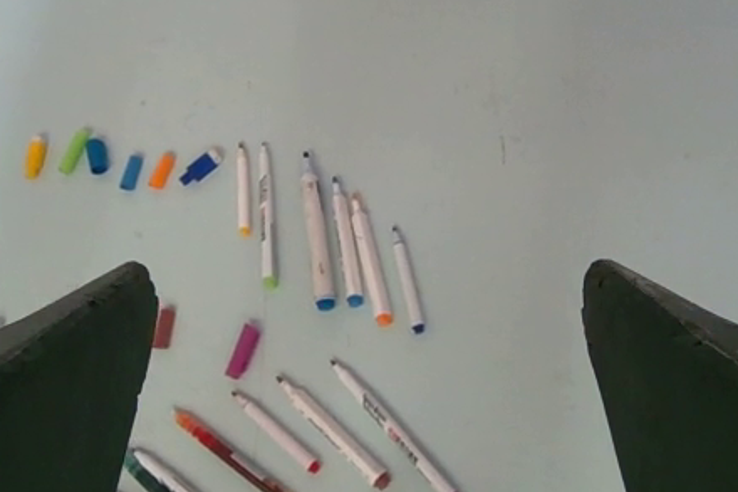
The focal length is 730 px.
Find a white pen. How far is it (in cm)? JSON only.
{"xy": [302, 400], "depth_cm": 52.4}
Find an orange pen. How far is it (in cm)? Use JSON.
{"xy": [213, 442], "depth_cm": 52.6}
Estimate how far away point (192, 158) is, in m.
0.64
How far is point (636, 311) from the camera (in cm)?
11.8
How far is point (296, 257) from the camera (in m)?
0.58
